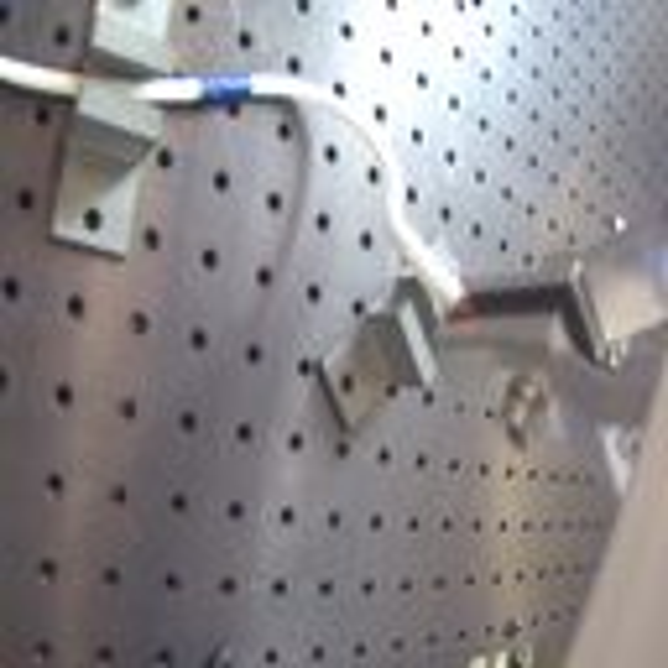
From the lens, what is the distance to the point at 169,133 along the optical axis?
20.3cm

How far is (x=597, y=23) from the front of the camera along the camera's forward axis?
395 mm

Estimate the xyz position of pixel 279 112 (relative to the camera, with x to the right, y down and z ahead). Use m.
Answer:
(-0.026, -0.074, 0.230)

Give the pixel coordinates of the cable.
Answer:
(394, 216)

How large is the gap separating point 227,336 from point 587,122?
30.8 centimetres

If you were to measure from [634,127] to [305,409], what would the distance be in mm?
372

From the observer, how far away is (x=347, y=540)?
0.25 metres

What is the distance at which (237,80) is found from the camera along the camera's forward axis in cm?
21.1

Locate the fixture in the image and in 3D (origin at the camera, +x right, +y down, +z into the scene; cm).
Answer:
(383,373), at (2.1, 1.2, 25.8)

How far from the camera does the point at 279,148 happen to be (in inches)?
9.08

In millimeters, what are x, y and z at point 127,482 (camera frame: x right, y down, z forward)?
(-79, 41, 194)

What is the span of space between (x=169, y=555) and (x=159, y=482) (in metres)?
0.02

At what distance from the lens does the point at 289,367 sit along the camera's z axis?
0.768 feet

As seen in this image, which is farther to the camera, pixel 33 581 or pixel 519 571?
pixel 519 571

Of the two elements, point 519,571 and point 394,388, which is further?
point 519,571

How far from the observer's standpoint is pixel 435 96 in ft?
0.93

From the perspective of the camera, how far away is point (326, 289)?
24.4 cm

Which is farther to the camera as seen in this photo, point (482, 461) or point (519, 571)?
point (519, 571)
